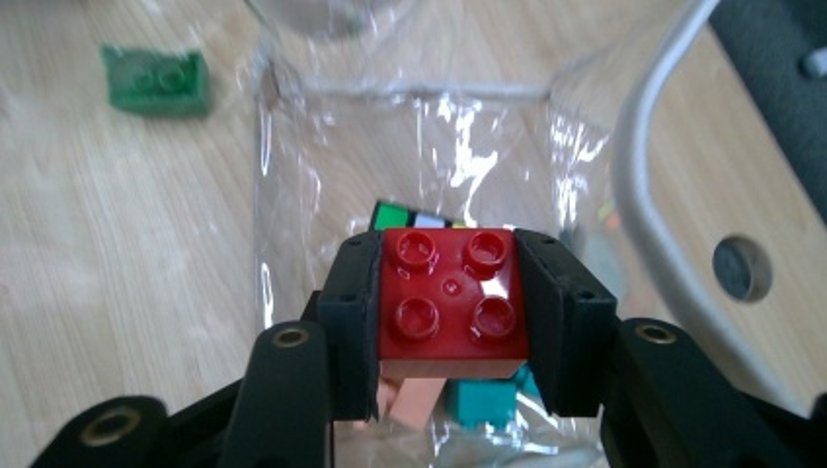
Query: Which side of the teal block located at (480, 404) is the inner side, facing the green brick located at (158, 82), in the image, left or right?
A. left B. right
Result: A
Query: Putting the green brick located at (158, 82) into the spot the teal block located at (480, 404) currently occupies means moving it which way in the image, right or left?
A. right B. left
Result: A
